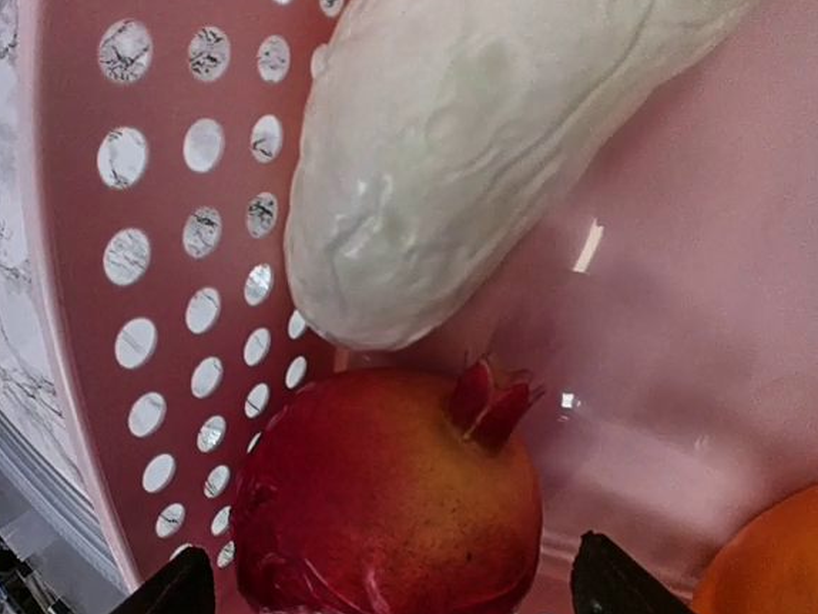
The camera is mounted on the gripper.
Is the red fruit seen at (388, 509) farther from the gripper's fingertips than 0.054 metres, taking the shortest straight path? Format: JSON
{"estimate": false}
The perforated pink basket seen at (689, 336) is the target. Which way does the red fruit seen at (388, 509) have to move in the image to reach it, right or left? Format: JSON
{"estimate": "right"}
From the red fruit seen at (388, 509), which vertical direction in the image leads to the perforated pink basket seen at (689, 336)? Say up or down. Format: JSON
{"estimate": "up"}
